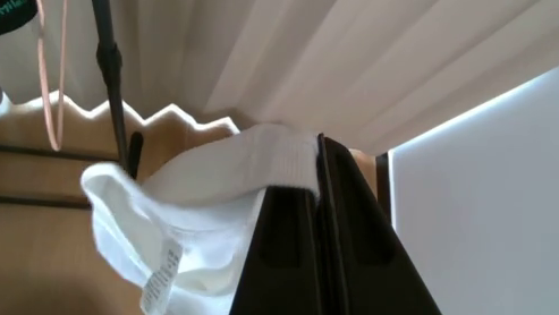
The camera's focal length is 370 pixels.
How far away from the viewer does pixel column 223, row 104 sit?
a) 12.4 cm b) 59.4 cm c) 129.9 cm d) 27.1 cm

c

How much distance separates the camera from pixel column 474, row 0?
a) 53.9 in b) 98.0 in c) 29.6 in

c

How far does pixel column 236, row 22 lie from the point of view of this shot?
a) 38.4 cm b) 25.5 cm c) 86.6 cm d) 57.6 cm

c

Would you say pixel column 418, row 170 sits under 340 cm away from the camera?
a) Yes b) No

a

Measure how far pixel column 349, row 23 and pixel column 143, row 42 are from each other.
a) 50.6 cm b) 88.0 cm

a

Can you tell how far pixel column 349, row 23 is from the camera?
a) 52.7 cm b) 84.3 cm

b

